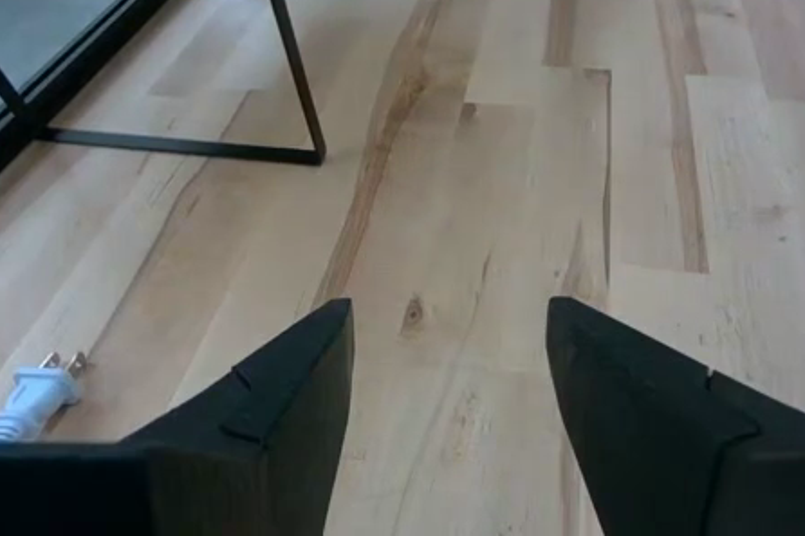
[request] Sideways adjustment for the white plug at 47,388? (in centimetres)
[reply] left 15.3 cm
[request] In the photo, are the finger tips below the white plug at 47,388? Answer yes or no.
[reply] no
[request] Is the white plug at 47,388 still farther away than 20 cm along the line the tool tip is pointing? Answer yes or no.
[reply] no
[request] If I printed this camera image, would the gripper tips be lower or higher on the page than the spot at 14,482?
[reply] higher
